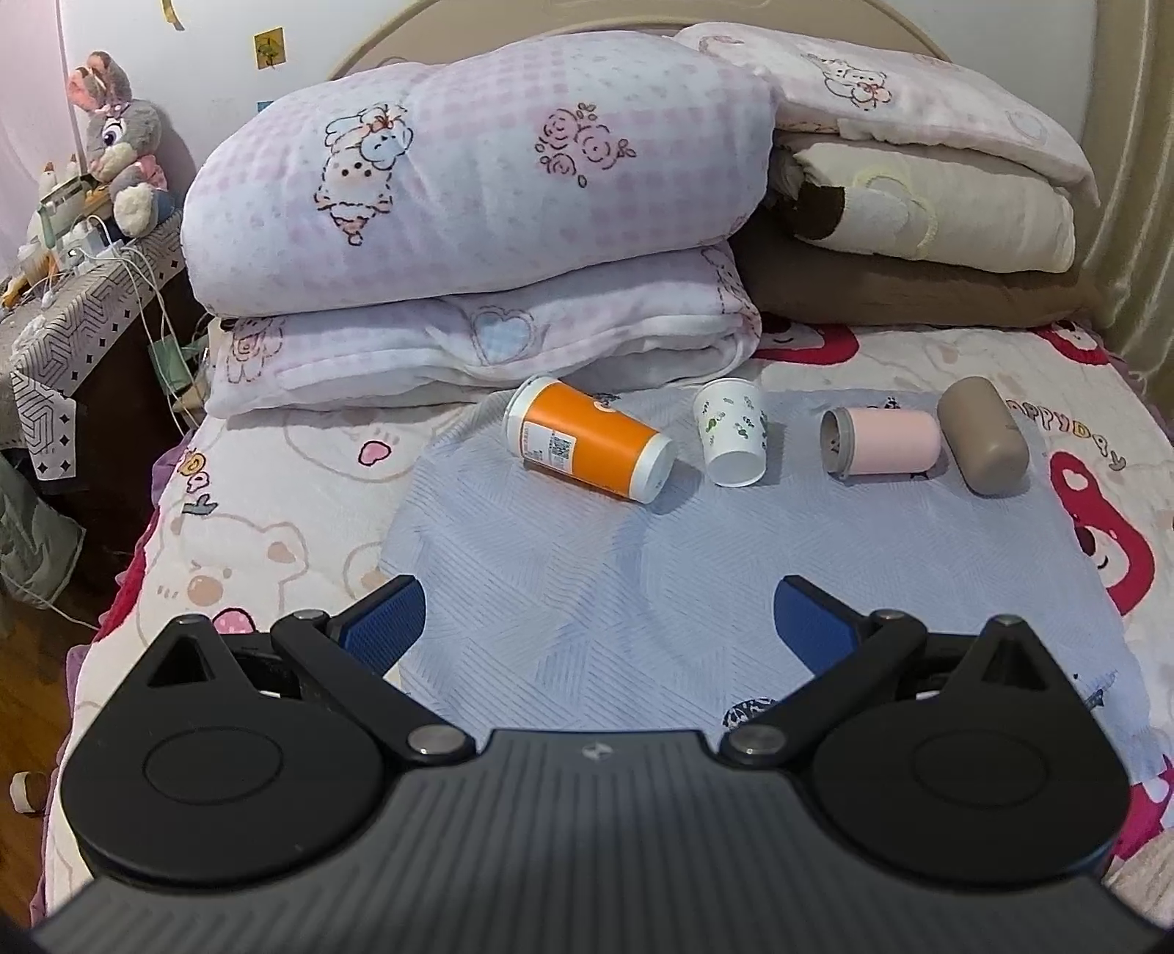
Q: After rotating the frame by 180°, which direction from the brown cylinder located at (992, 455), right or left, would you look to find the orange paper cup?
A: Right
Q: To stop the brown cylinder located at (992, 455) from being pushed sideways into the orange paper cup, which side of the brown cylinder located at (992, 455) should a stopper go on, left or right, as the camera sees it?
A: Left
